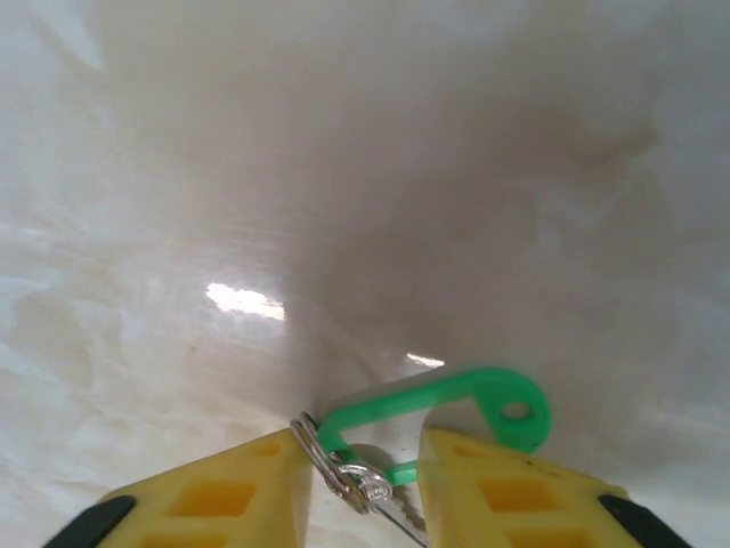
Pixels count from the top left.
How far does the green key located at (445, 392) lie from the point of view of this shot?
Answer:
Around 0.087 meters.
farther from camera: point (451, 217) or point (43, 351)?
Answer:
Point (43, 351).
Order point (602, 179) and point (479, 428) by distance to the camera: which is closest?
Answer:
Point (602, 179).
how far away is point (114, 39) from the camera in this shot
Answer:
Around 0.071 meters.
How far do you reckon the green key located at (445, 392) is from point (479, 428)?
Answer:
Around 0.011 meters.
depth from camera for point (695, 405)
Answer:
Around 0.078 meters.
the depth at point (470, 85)?
Answer:
Around 0.064 meters.
Kindly provide the distance between point (451, 217) and point (470, 85).
Answer:
Around 0.020 meters.
